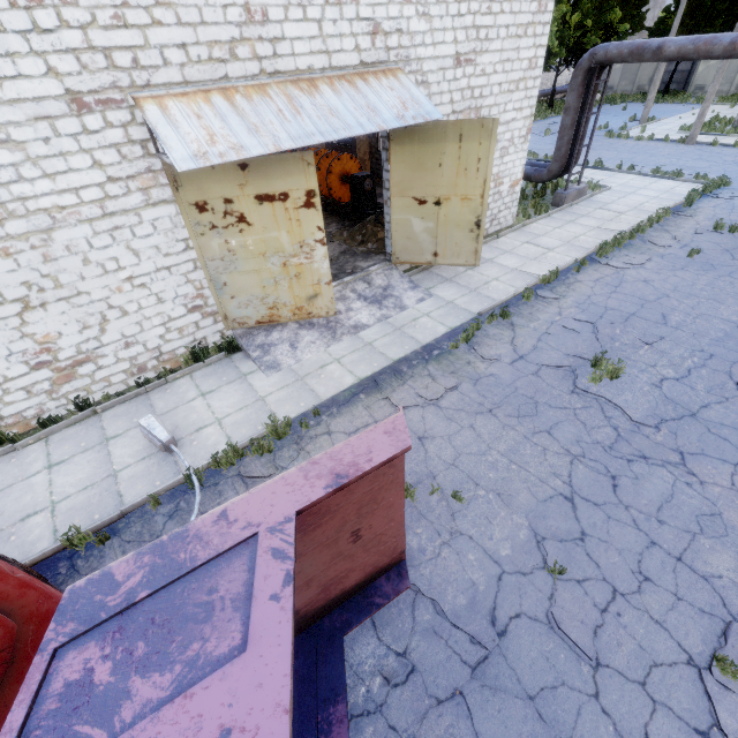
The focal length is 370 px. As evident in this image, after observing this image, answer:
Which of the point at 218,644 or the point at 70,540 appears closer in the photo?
the point at 218,644

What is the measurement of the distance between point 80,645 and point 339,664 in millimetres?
3229

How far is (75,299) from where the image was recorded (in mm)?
7320

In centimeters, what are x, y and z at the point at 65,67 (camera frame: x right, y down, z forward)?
(-477, -473, 579)

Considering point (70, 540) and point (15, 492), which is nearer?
point (70, 540)

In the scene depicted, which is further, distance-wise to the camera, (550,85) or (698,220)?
(550,85)

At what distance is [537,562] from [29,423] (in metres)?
10.1

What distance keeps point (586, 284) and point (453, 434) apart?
7279 mm

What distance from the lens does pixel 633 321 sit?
30.9 ft

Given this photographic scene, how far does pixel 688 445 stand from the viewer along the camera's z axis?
650 cm

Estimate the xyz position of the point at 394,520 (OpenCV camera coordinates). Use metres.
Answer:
(0.31, 1.80, 4.39)

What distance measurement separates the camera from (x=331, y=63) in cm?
807

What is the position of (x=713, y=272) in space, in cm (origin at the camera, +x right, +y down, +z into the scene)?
(1024, -286, 1098)

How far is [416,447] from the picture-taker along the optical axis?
22.4 ft

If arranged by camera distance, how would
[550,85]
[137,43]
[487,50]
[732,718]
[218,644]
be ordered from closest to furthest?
1. [218,644]
2. [732,718]
3. [137,43]
4. [487,50]
5. [550,85]

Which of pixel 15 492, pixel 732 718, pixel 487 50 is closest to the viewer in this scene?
pixel 732 718

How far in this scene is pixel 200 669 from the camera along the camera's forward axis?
2027 millimetres

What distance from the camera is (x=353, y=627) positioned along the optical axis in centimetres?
466

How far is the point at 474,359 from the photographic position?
8.70 meters

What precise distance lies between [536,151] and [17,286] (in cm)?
2814

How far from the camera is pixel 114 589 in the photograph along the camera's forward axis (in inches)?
92.2

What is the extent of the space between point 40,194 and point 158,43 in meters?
3.27

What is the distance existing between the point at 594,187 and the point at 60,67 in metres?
19.5
